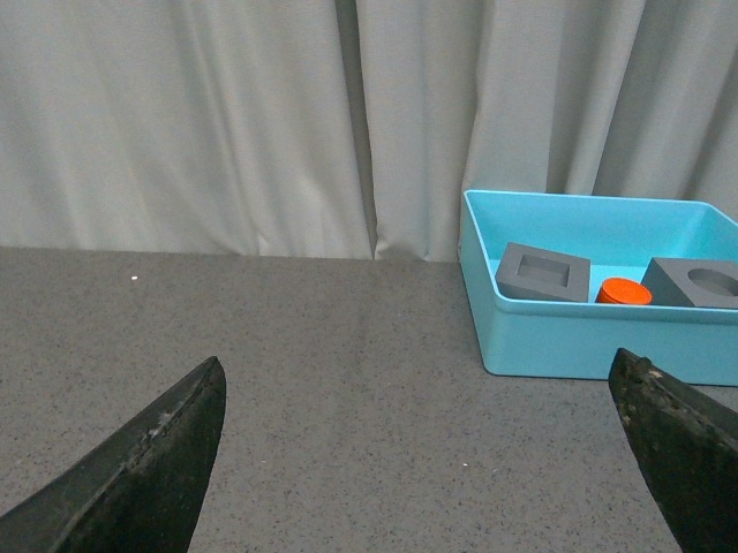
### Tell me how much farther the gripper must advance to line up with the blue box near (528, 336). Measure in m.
about 0.267 metres

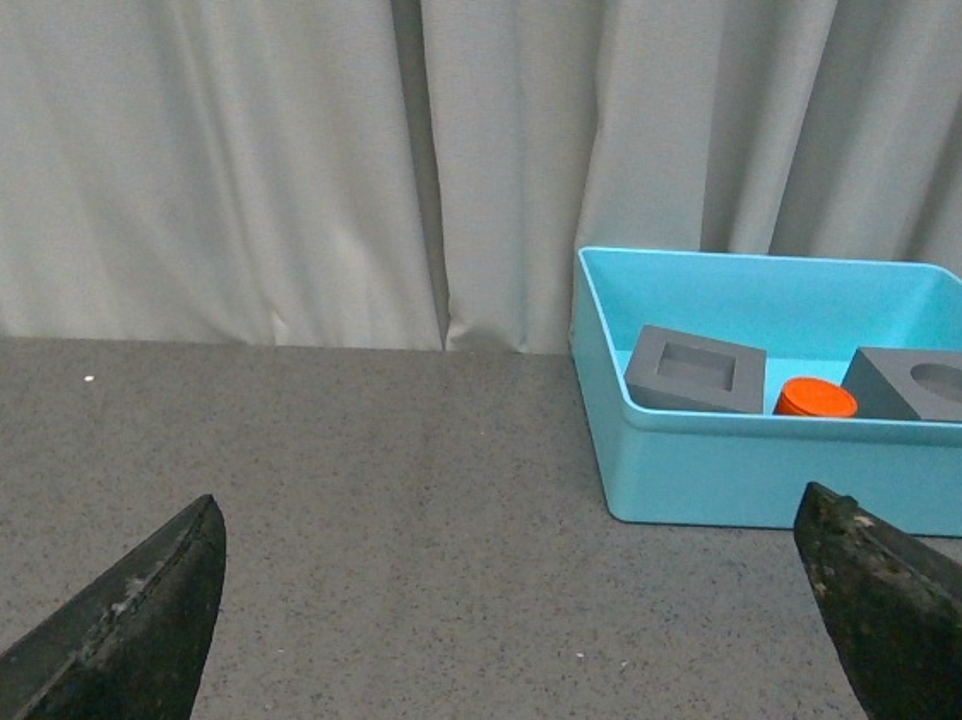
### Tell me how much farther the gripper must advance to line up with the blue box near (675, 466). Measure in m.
about 0.267 metres

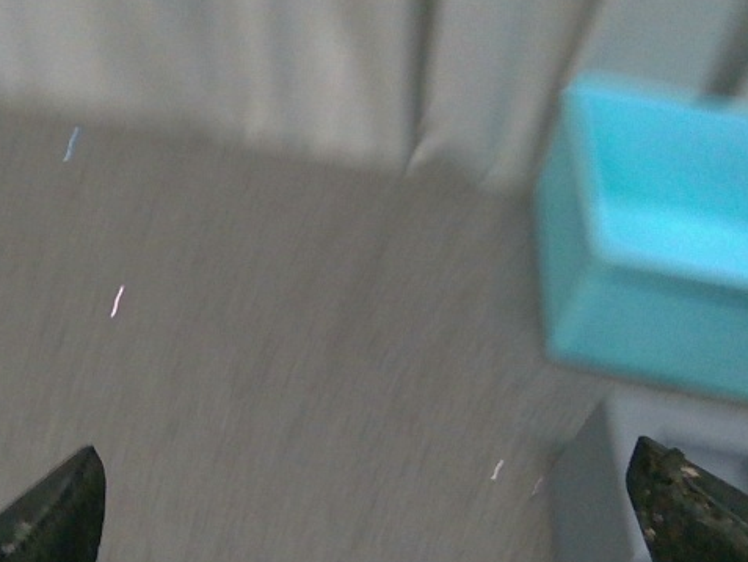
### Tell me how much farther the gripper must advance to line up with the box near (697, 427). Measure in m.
about 0.167 metres

